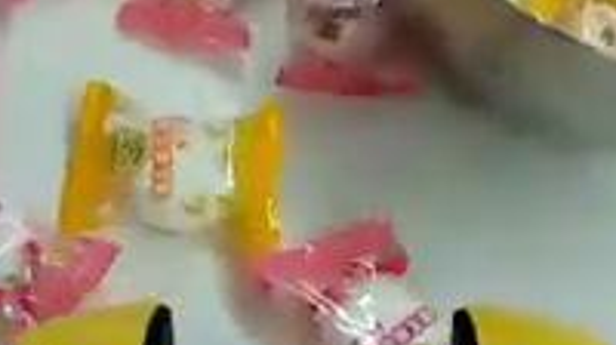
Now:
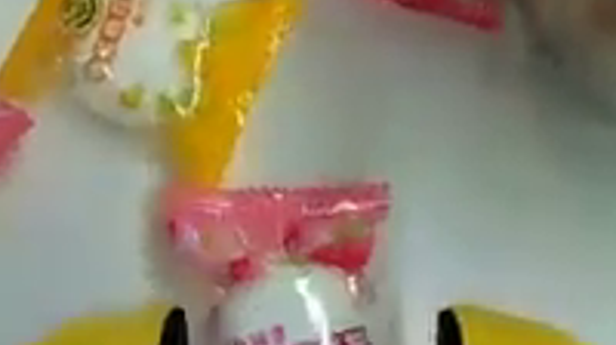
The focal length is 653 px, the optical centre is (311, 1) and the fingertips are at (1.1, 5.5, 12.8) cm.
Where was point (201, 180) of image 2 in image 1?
[258, 254]
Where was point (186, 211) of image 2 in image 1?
[265, 275]
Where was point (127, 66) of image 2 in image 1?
[185, 181]
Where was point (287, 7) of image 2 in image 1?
[278, 113]
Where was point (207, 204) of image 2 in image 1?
[274, 269]
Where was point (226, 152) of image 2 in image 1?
[271, 228]
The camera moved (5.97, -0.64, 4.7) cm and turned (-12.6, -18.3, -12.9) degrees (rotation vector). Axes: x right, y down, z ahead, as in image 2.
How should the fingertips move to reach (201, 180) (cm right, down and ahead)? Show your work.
Match in image 1: (258, 254)
Lens distortion: noticeable, but triangulation still works here
With the camera's turn undone = (258, 254) rotated by (12.6, 18.3, 12.9) degrees = (428, 108)
Parallax in x = 428 - 201 = 227 px
Pixels from centre = 428 - 311 = 117 px
Depth = (focal length * move right - pixels from centre * move ahead) / parallax = (653 * 5.97 - 117 * 4.7) / 227 = (3898.41 - 549.9) / 227 = 3348.51 / 227 = 14.8 cm
Right of the camera ≈ -2.6 cm
Down from the camera ≈ 4.2 cm
Offset = (right, down, depth) - fingertips = (-2.6, 4.2, 14.8) - (1.1, 5.5, 12.8) = (-3.7, -1.3, 2.0) cm
Between the fingers? no
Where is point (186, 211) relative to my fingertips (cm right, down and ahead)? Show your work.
Match in image 1: (265, 275)
Lens distortion: noticeable, but triangulation still works here
With the camera's turn undone = (265, 275) rotated by (12.6, 18.3, 12.9) degrees = (430, 128)
Parallax in x = 430 - 186 = 244 px
Pixels from centre = 430 - 311 = 119 px
Depth = (focal length * move right - pixels from centre * move ahead) / parallax = (653 * 5.97 - 119 * 4.7) / 244 = (3898.41 - 559.3) / 244 = 3339.11 / 244 = 13.7 cm
Right of the camera ≈ -2.8 cm
Down from the camera ≈ 4.6 cm
Offset = (right, down, depth) - fingertips = (-2.8, 4.6, 13.7) - (1.1, 5.5, 12.8) = (-3.9, -0.9, 0.9) cm
Between the fingers? maybe
